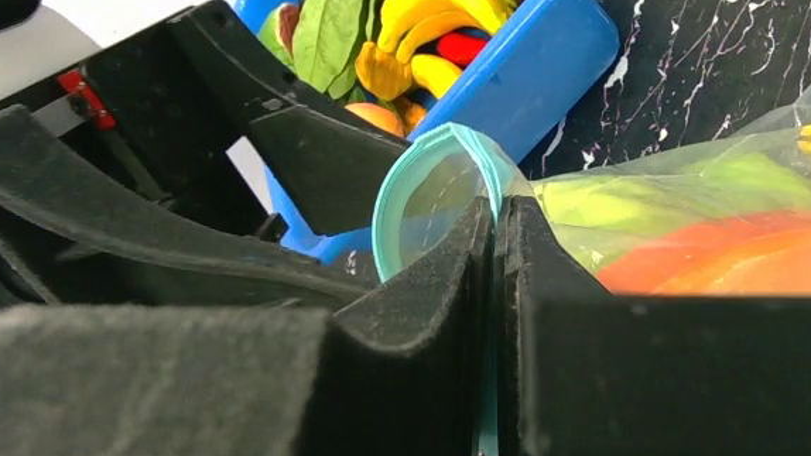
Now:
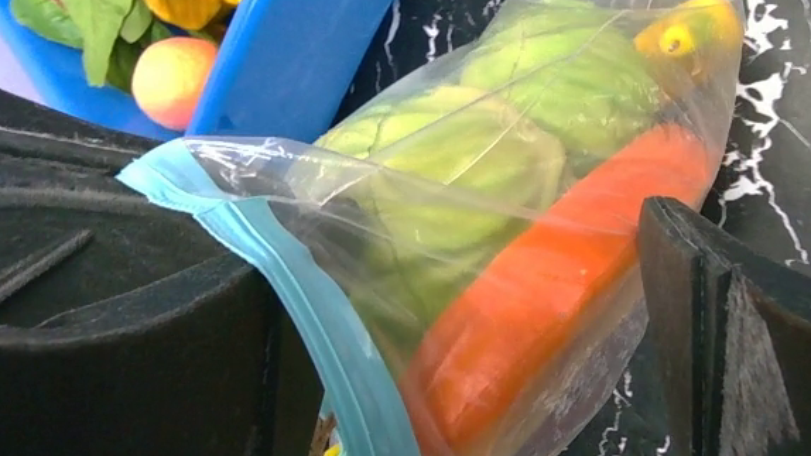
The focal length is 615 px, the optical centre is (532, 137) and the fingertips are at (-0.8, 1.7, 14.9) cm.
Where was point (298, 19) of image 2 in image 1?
[480, 121]
